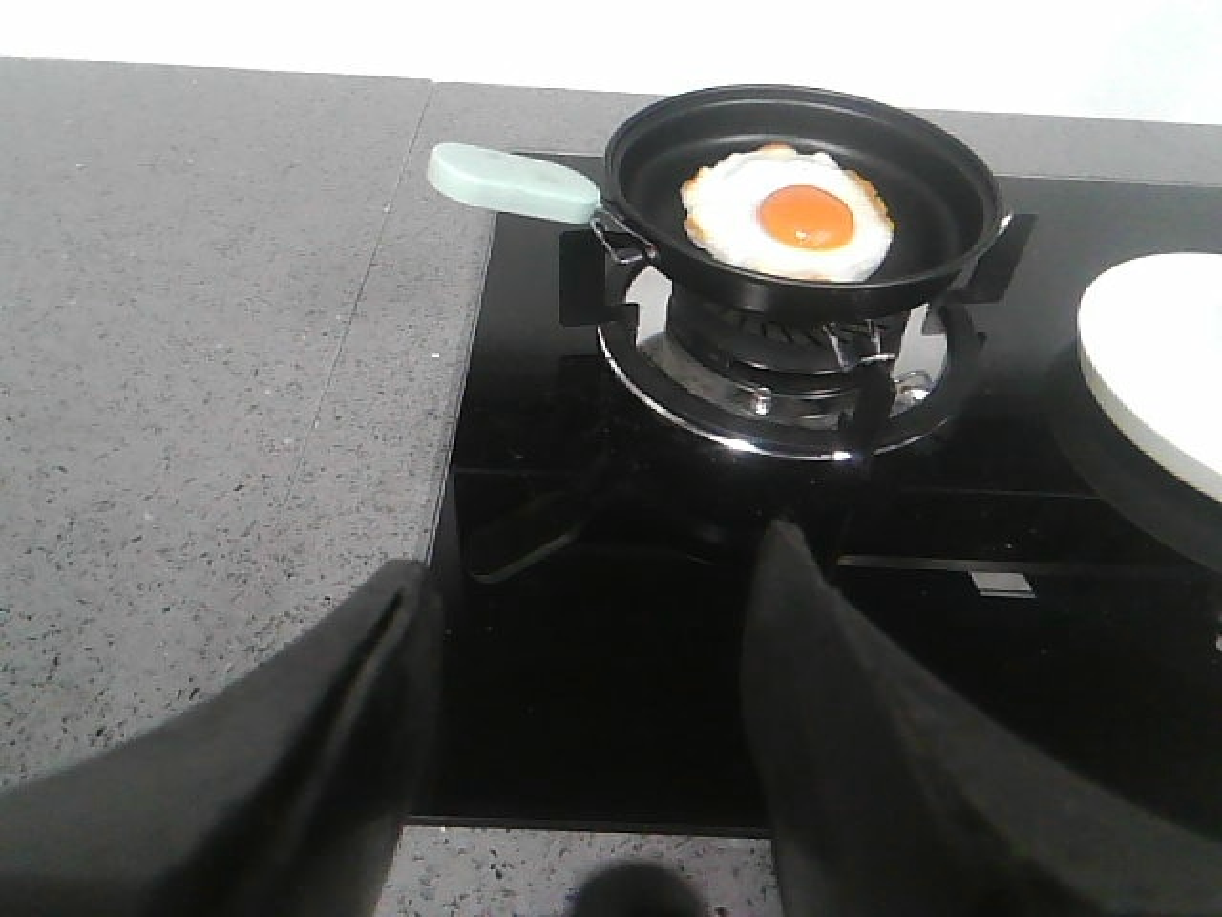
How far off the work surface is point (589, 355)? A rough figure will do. 0 in
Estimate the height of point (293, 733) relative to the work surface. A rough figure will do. 8 in
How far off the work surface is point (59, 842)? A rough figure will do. 9 in
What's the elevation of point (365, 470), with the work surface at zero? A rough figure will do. 0 in
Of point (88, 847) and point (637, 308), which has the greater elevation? point (88, 847)
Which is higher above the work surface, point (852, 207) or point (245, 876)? point (245, 876)
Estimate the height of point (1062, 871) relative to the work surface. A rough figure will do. 9 in
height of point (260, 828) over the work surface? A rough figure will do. 8 in
